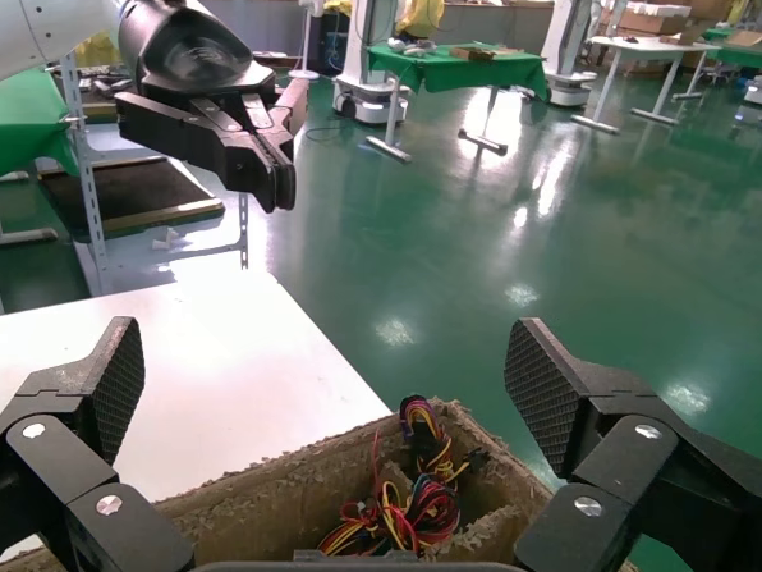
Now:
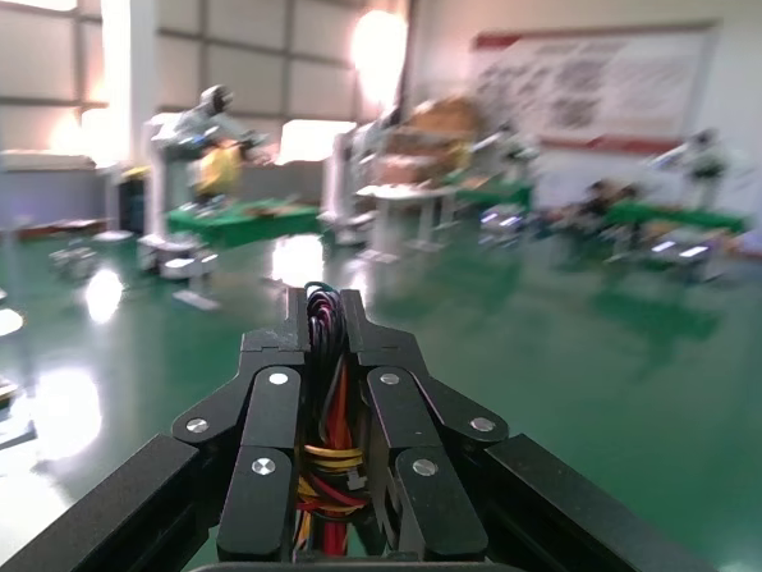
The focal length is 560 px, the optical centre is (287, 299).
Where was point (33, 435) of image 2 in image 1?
[243, 245]
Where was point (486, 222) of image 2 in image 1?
[751, 92]
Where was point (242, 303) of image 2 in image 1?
[433, 157]
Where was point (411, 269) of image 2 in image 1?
[633, 143]
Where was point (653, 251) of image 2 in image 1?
out of view
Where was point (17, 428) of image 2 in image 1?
[225, 237]
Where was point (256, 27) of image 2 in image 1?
out of view
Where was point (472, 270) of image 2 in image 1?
[716, 151]
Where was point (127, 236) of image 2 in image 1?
[317, 76]
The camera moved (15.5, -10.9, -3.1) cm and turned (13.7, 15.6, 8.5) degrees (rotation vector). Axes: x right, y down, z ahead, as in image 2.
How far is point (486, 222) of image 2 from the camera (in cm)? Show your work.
In image 1: (751, 92)
Lens distortion: small
With the camera's turn undone = (751, 92) rotated by (-13.7, -15.6, -8.5) degrees = (501, 211)
Parallax in x = 501 - 486 = 15 px
Pixels from centre = 501 - 287 = 214 px
Depth = (focal length * move right - pixels from centre * move ahead) / parallax = (560 * 15.5 - 214 * (-3.1)) / 15 = (8680 - (-663.4)) / 15 = 9343.4 / 15 = 622.9 cm
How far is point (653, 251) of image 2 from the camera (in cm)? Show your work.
In image 1: out of view, so can't triangulate
Estimated depth: about 516.0 cm
